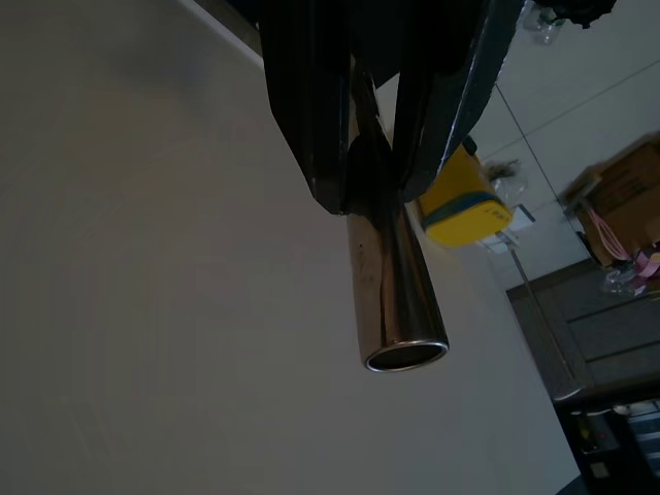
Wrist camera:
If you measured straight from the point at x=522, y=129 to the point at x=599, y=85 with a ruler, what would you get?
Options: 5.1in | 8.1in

8.1in

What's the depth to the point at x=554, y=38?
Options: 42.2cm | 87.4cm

87.4cm

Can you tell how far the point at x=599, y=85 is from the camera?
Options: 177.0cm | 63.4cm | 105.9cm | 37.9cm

105.9cm

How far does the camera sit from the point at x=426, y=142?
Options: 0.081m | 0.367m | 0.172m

0.081m

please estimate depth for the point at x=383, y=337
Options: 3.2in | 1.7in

3.2in

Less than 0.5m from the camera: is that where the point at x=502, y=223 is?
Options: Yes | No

No

